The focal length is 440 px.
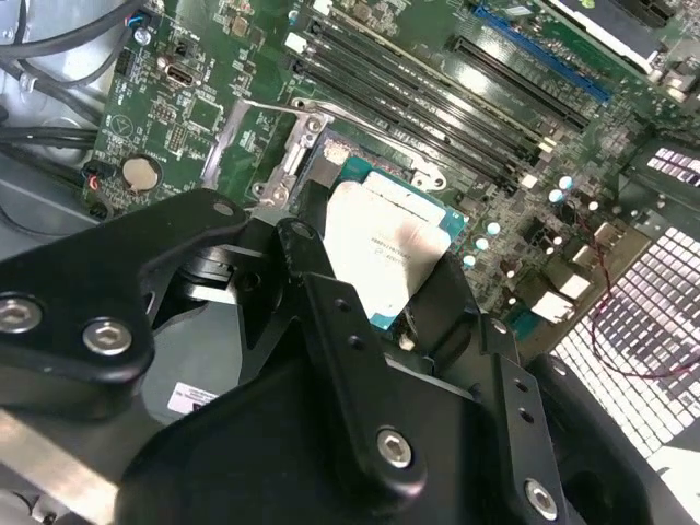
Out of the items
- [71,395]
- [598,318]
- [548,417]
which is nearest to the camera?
[71,395]

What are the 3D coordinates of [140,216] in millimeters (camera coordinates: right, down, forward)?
(-44, -9, 91)

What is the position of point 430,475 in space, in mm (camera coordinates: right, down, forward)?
(14, 36, 71)

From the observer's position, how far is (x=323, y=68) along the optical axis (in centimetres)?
23.4

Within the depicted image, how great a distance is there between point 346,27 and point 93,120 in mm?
159

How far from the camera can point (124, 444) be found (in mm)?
60

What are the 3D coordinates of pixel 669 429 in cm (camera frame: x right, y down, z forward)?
(14.6, 7.7, 19.5)

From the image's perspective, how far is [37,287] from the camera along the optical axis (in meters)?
0.064

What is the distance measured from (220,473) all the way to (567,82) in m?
0.264

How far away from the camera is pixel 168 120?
24.8 centimetres

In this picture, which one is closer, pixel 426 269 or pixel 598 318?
pixel 426 269

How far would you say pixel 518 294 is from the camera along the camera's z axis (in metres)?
0.296

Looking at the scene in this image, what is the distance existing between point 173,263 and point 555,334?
0.267 metres

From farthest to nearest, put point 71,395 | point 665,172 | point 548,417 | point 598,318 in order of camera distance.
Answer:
point 598,318 → point 665,172 → point 548,417 → point 71,395

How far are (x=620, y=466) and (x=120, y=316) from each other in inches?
4.00

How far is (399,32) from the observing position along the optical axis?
22.8cm

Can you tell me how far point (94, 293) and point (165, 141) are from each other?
0.210 metres

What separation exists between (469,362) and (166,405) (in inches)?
5.59

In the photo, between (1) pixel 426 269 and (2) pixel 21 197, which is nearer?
(1) pixel 426 269

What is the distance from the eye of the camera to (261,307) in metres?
0.109

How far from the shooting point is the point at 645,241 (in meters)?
0.249

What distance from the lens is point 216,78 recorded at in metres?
0.237

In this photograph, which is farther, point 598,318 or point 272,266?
point 598,318
